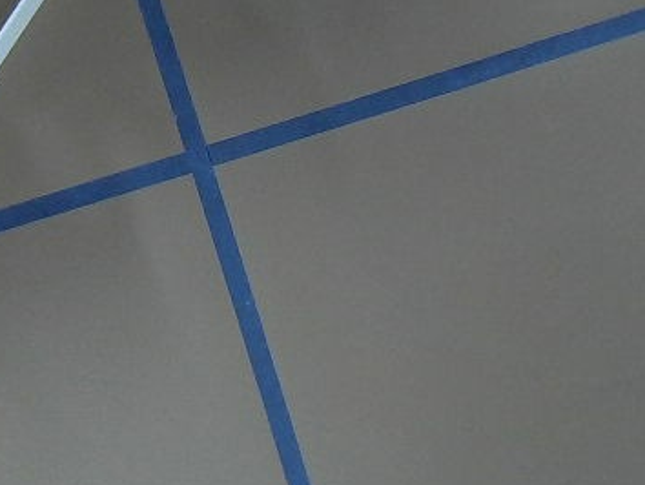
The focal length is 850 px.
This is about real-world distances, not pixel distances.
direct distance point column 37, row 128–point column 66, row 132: 1.3 cm
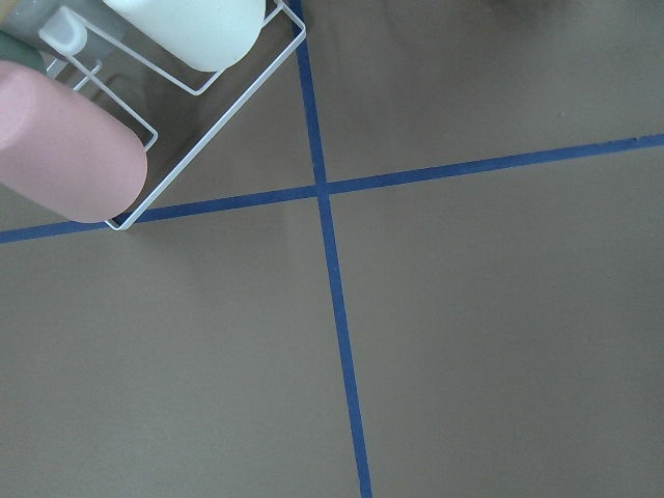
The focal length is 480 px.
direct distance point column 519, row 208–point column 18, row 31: 37.8 cm
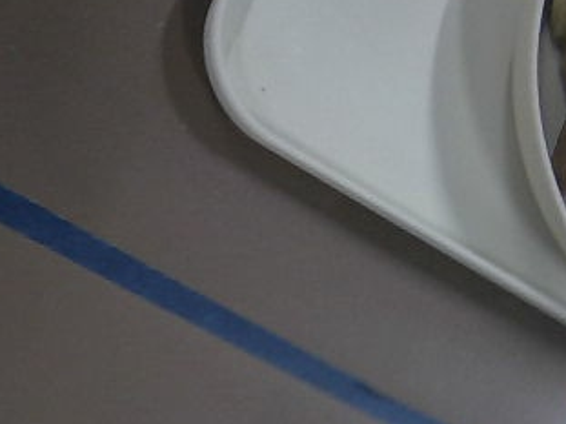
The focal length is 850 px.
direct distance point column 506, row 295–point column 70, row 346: 17.3 cm
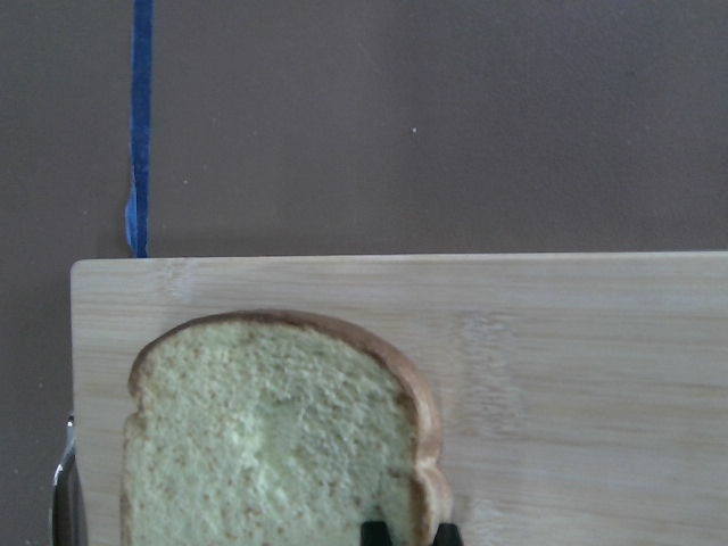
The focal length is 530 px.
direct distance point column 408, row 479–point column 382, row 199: 9.4 cm
